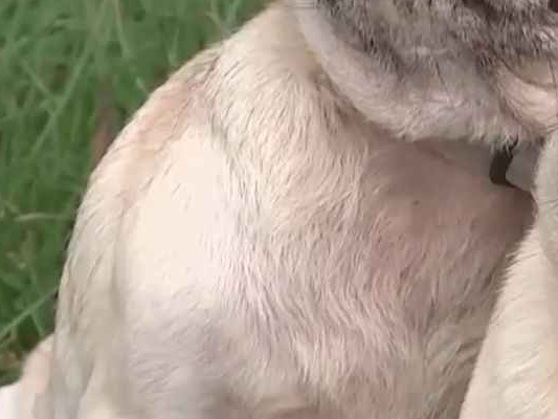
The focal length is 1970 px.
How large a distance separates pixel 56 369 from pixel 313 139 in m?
0.74

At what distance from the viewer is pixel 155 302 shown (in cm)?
318

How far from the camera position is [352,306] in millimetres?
3189

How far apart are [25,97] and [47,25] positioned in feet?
0.71

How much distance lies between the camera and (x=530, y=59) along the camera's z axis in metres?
3.06

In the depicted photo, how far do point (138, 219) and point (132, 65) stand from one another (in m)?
1.63

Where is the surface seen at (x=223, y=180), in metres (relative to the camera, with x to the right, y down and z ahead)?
(-0.09, -0.05, 3.25)

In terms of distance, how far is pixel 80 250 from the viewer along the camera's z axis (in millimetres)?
3600

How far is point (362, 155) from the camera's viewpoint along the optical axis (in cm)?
323

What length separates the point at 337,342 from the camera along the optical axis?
3.18m

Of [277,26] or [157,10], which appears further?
[157,10]

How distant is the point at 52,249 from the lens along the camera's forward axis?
462 cm

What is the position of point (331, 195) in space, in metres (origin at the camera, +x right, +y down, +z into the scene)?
(0.09, -0.02, 3.23)

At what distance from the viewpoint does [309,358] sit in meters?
3.17

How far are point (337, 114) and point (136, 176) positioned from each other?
1.41 feet

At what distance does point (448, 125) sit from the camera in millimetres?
3117

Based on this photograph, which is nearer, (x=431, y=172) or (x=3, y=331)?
(x=431, y=172)

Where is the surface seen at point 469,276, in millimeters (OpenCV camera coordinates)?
(312, 109, 3226)

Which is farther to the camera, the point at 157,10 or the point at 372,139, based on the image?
the point at 157,10

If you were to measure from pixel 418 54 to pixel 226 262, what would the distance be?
0.46m

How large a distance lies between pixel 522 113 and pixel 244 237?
1.62 ft
